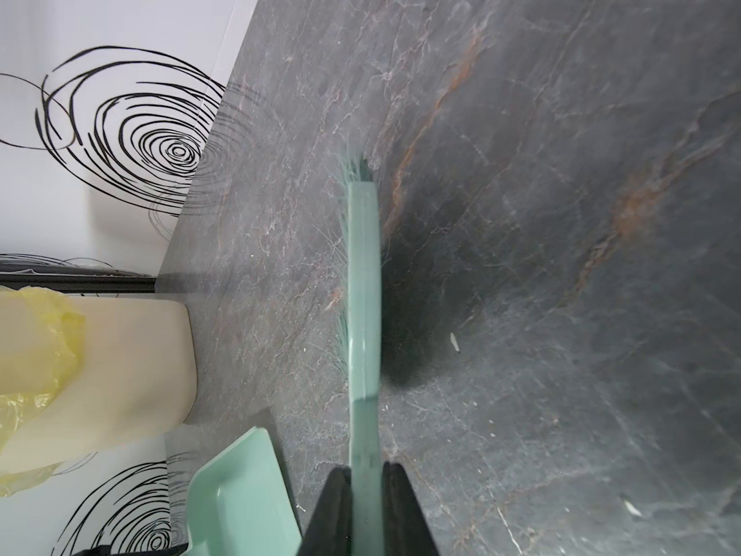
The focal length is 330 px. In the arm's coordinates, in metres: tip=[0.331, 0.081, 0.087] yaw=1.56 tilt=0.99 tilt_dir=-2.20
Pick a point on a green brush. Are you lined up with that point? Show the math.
Green brush: at (367, 541)
Spot straight below the gripper: (499, 421)
Error right in the picture ~ 0.016 m (measured in the arm's xy plane; from this camera angle, the point appears left of the landing spot)
Error up in the picture ~ -0.002 m
Picture right, in the arm's axes = (cos(yaw), sin(yaw)) = (cos(1.56), sin(1.56)) = (0.011, 1.000)
Picture up, in the arm's axes = (-sin(yaw), cos(yaw)) = (-1.000, 0.011)
Move = error right * picture right + error up * picture up = 0.016 * (0.011, 1.000) + (-0.002) * (-1.000, 0.011) = (0.002, 0.016) m
Goal = tip + move = (0.331, 0.081) + (0.002, 0.016) = (0.333, 0.097) m
Distance to move = sqrt(0.002**2 + 0.016**2) = 0.016 m
Lined up (within 0.02 m)? 0.016 < 0.02, so yes
